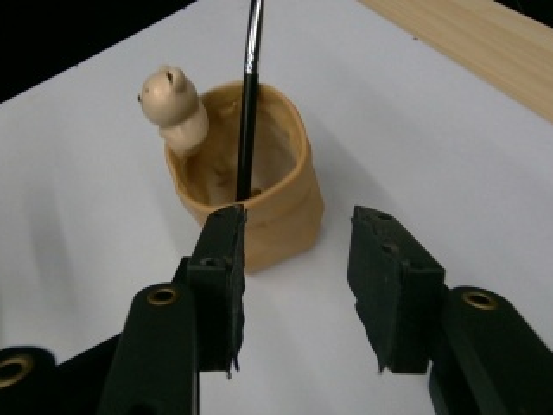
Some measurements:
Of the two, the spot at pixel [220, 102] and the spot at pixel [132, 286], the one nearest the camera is the spot at pixel [220, 102].
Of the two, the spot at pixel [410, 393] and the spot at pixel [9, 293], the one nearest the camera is the spot at pixel [410, 393].
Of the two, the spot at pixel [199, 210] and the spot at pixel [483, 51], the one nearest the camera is the spot at pixel [199, 210].
